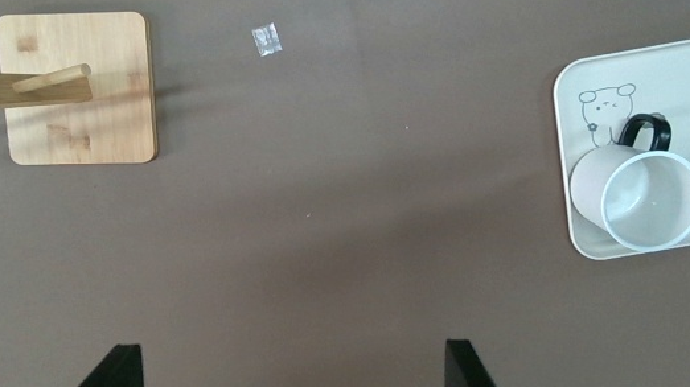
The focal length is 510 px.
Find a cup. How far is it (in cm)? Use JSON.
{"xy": [640, 194], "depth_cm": 55.2}
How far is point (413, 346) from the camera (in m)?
0.583
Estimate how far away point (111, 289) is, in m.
0.584
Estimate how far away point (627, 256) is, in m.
0.562
